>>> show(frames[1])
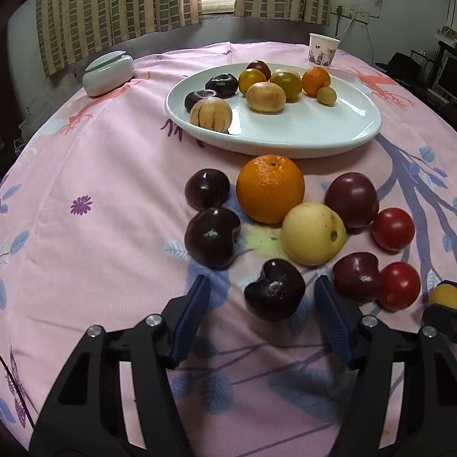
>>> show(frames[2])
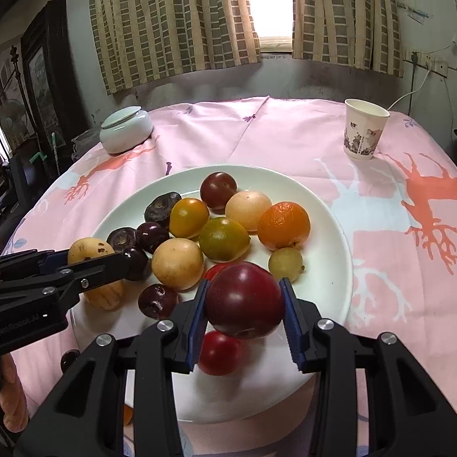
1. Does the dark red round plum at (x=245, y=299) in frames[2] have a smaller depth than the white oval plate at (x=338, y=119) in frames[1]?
yes
